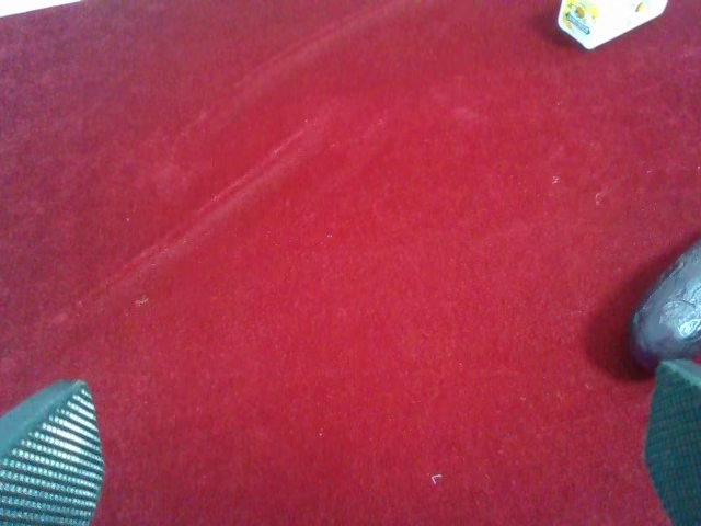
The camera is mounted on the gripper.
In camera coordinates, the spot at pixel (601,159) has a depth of forty-seven centimetres.
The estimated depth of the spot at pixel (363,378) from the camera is thirty-nine centimetres.
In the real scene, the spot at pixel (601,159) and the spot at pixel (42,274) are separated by thirty-nine centimetres, point to point.
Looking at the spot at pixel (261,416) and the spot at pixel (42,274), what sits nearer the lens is the spot at pixel (261,416).
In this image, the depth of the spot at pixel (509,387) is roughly thirty-eight centimetres.
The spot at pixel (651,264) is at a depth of forty-two centimetres.
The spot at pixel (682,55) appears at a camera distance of fifty-three centimetres.
